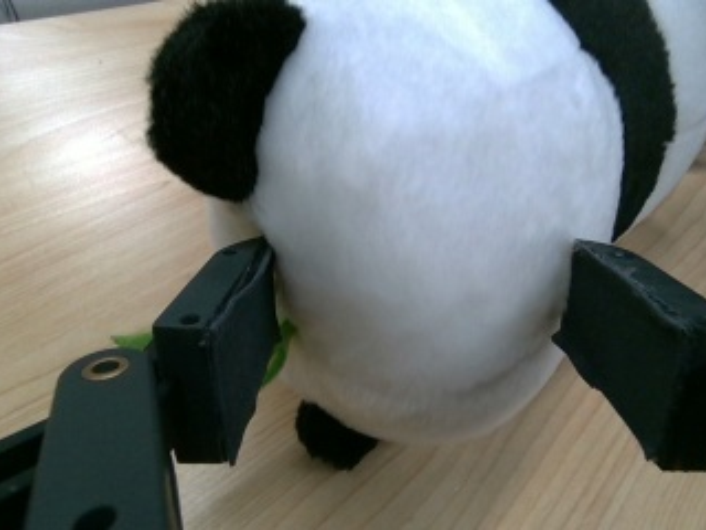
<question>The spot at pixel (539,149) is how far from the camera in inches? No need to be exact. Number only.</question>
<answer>4</answer>
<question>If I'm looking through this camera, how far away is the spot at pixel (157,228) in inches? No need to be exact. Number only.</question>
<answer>9</answer>
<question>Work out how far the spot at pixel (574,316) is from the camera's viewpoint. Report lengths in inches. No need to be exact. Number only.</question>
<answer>4</answer>
